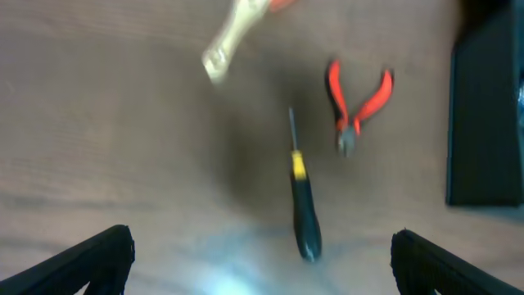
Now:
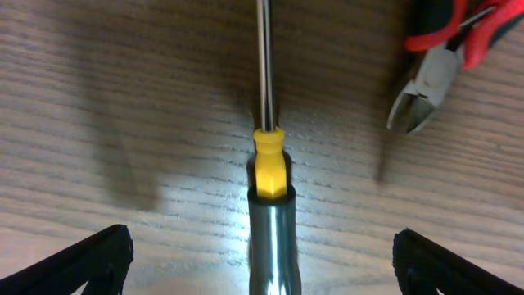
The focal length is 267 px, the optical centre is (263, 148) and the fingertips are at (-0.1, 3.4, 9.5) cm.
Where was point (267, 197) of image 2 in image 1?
[299, 179]
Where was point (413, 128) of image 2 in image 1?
[346, 155]
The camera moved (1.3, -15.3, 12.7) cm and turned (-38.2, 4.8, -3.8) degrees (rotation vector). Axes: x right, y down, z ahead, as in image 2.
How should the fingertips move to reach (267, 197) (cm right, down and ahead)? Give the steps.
Match in image 1: (299, 179)
Lens distortion: small
Without the rotation = (299, 179) rotated by (38.2, -4.8, 3.8) degrees = (284, -13)
Parallax in y = -13 - 197 = -210 px
Pixels from centre = -13 - 148 = -161 px
Depth = (focal length · move down - pixels from centre · move ahead) / parallax = (267 · (-15.3) - (-161) · 12.7) / (-210) = (-4085.1 - (-2044.7)) / (-210) = -2040.4 / (-210) = 9.7 cm
Right of the camera = (x - centre x) · depth / focal length = (267 - 263) · 9.7 / 267 = 0.1 cm
Down from the camera = (y - centre y) · depth / focal length = (197 - 148) · 9.7 / 267 = 1.8 cm
From the fingertips = (right, down, depth) - fingertips = (0.1, 1.8, 9.7) - (-0.1, 3.4, 9.5) = (0.2, -1.6, 0.2) cm
Would the fingertips close on that exact spot? maybe
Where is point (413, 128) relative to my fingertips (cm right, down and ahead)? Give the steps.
Match in image 1: (346, 155)
Lens distortion: small
Without the rotation = (346, 155) rotated by (38.2, -4.8, 3.8) degrees = (344, -41)
Parallax in y = -41 - 128 = -169 px
Pixels from centre = -41 - 148 = -189 px
Depth = (focal length · move down - pixels from centre · move ahead) / parallax = (267 · (-15.3) - (-189) · 12.7) / (-169) = (-4085.1 - (-2400.3)) / (-169) = -1684.8 / (-169) = 10.0 cm
Right of the camera = (x - centre x) · depth / focal length = (413 - 263) · 10.0 / 267 = 5.6 cm
Down from the camera = (y - centre y) · depth / focal length = (128 - 148) · 10.0 / 267 = -0.7 cm
From the fingertips = (right, down, depth) - fingertips = (5.6, -0.7, 10.0) - (-0.1, 3.4, 9.5) = (5.7, -4.1, 0.5) cm
Would the fingertips close on that exact spot? no
